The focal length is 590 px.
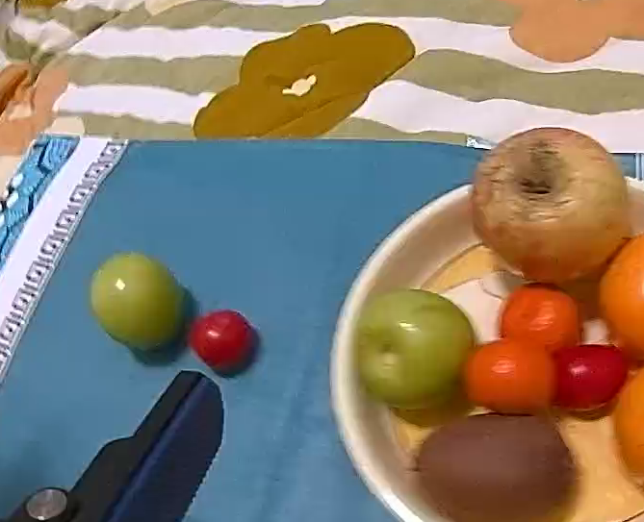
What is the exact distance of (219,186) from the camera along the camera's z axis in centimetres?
40.7

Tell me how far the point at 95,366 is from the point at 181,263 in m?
0.087

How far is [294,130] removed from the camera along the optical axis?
68.4 centimetres

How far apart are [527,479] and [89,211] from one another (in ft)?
1.212

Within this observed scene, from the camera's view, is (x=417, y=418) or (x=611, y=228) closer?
(x=611, y=228)

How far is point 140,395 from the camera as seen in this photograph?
33.0 cm

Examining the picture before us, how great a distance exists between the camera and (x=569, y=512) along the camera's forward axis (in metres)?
0.219

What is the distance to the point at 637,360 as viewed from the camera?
236 mm

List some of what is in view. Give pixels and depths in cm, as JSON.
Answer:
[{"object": "green apple", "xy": [413, 347], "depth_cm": 23.7}, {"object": "small red plum", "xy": [223, 339], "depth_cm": 30.7}, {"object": "large russet apple", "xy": [549, 201], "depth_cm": 22.7}, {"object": "kiwi", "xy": [494, 472], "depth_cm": 20.8}]

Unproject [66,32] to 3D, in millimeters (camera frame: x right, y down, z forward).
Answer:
(-528, -436, 1042)

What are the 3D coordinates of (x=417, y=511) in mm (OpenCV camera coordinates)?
(34, 100, 217)

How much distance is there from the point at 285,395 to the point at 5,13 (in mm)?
1141

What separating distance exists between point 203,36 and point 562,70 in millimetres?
564

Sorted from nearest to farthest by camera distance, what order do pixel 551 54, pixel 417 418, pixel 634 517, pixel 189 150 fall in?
pixel 634 517, pixel 417 418, pixel 189 150, pixel 551 54

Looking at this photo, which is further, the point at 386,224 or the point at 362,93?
the point at 362,93

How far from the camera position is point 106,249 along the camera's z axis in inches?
16.07

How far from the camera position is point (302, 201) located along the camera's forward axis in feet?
1.224

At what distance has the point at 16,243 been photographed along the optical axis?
0.446 meters
